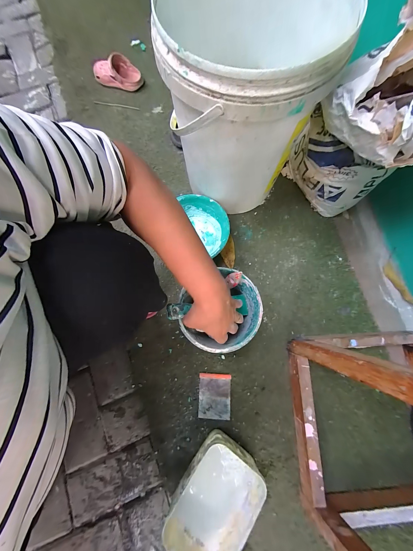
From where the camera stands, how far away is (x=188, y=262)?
0.850 ft

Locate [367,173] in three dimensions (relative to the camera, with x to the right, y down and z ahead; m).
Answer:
(0.380, -0.241, 0.455)

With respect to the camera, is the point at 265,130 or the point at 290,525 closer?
the point at 265,130

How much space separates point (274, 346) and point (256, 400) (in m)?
0.141

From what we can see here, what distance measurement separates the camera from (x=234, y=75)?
250mm

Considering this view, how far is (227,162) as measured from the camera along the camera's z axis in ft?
1.342

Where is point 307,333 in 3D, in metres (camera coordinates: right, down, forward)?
(0.279, 0.158, 0.530)

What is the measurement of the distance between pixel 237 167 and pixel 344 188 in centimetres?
30.1

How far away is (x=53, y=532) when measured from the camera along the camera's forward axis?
0.435 meters

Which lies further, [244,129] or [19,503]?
[244,129]

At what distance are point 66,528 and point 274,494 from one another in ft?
1.578

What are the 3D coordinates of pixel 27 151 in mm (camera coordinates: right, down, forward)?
(-150, -104, 162)

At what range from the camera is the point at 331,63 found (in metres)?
0.260

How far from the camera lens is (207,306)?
27.6cm

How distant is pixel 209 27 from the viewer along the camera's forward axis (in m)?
0.389

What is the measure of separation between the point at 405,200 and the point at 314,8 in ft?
1.578

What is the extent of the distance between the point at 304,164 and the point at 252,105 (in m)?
0.316

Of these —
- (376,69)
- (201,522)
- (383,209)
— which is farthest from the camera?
(383,209)

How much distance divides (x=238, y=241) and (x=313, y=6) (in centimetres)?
48.7

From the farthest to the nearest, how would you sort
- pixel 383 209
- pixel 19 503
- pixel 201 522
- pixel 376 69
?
pixel 383 209 > pixel 201 522 > pixel 376 69 > pixel 19 503

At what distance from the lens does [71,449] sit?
47.5 centimetres

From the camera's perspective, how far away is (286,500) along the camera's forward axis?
1.463ft

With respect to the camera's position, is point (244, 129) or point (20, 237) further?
point (244, 129)
